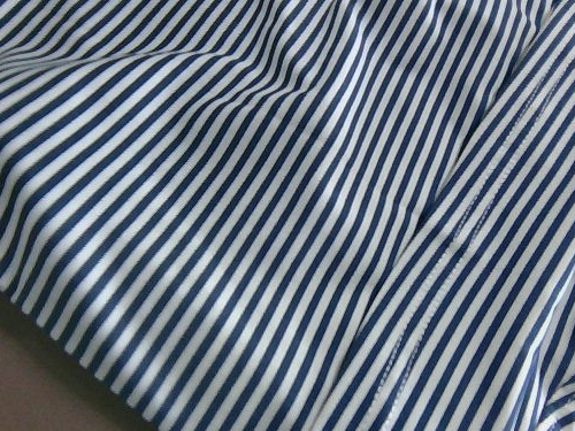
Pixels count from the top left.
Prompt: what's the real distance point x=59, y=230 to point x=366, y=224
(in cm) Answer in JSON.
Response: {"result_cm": 11.0}

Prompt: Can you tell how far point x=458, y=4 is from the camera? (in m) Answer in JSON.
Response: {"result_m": 0.261}

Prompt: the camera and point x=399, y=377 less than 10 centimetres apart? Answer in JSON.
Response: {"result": false}

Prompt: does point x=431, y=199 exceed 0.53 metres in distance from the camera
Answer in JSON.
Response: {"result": false}

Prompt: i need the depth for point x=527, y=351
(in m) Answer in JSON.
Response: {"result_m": 0.189}

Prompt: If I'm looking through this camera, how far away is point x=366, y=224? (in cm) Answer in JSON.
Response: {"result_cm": 20.7}

